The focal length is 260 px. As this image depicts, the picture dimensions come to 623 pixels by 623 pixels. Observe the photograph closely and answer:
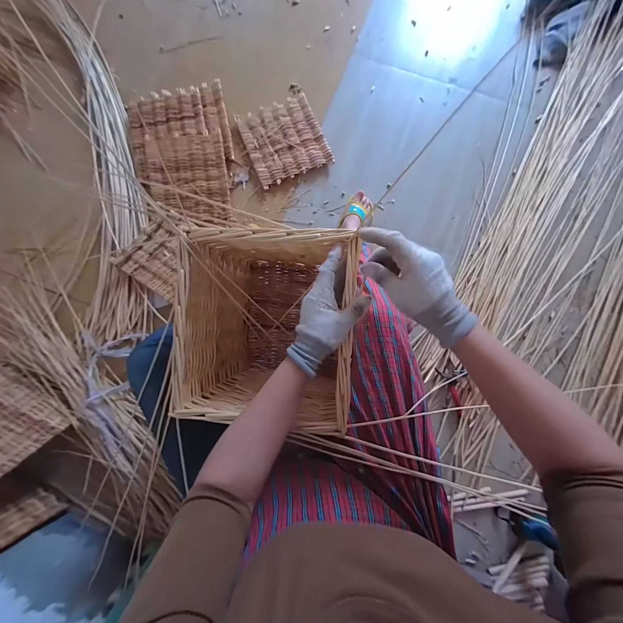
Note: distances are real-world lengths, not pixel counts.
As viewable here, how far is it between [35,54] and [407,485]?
66.87 inches

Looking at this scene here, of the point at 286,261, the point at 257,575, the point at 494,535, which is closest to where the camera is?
the point at 257,575

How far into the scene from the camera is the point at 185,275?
0.419 metres

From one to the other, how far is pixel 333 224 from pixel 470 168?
19.57 inches

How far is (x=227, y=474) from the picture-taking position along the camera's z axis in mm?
337

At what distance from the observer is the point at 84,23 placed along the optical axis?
94.5 cm

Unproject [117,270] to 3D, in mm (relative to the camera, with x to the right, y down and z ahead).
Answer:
(-627, -133, 845)

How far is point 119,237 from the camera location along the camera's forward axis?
859 millimetres

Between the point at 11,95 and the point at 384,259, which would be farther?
the point at 11,95

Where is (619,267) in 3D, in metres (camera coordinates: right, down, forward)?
(0.955, -0.137, 0.812)

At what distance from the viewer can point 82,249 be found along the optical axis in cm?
87.5

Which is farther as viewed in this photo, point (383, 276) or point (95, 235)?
point (95, 235)

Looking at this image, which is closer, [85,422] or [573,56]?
[85,422]

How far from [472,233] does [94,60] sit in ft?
4.739

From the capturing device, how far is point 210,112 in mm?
902

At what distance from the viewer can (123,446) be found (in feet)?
2.524

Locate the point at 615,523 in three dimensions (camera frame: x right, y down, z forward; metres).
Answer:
(0.265, 0.184, 0.228)

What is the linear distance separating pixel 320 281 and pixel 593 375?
96.4 cm

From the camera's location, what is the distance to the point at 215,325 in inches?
20.59

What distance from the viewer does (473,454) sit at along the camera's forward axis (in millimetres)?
775

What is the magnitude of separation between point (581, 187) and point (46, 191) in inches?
70.41

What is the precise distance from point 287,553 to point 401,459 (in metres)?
0.245

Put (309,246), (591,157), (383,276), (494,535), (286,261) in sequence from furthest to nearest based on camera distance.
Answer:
(591,157) > (494,535) > (286,261) > (309,246) > (383,276)
